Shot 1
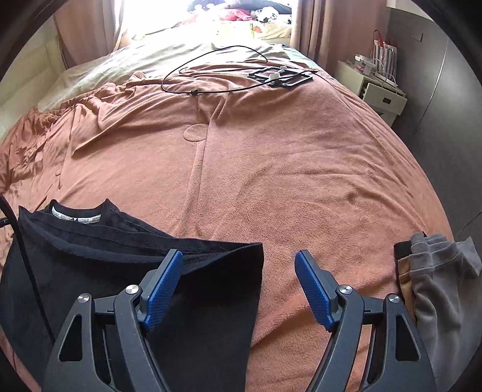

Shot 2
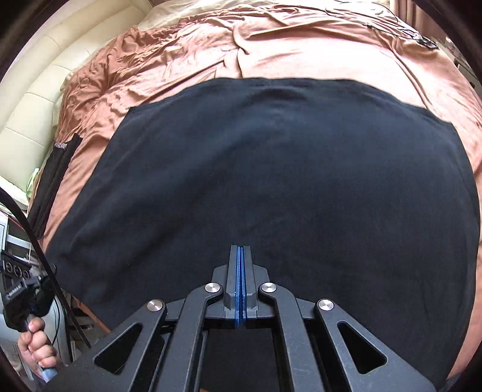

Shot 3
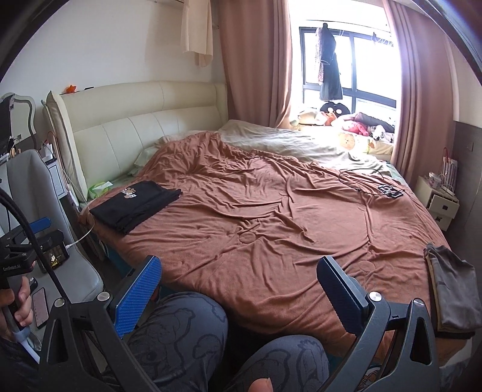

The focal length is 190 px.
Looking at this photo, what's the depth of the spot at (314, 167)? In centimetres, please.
The distance between the lens and the spot at (314, 167) is 118.7 cm.

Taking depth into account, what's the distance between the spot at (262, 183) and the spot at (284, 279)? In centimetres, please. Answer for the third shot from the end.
Taking depth into account, the spot at (262, 183) and the spot at (284, 279) are 15.3 cm apart.

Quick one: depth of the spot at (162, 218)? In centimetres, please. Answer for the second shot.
The camera is separated from the spot at (162, 218) by 22.7 cm.

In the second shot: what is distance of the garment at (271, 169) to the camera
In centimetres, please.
The garment at (271, 169) appears at a camera distance of 22.8 cm.

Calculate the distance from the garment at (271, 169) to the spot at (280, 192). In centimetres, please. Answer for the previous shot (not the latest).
distance from the garment at (271, 169) to the spot at (280, 192) is roughly 3.2 cm

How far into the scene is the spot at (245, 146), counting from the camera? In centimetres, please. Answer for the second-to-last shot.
The z-distance from the camera to the spot at (245, 146) is 23.9 cm.

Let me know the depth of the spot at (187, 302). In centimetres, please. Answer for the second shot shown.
The distance from the camera to the spot at (187, 302) is 7.6 cm.

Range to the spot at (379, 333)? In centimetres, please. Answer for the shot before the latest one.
Relative to the camera, the spot at (379, 333) sits at a depth of 13.4 cm.

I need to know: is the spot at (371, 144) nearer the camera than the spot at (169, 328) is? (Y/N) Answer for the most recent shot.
N

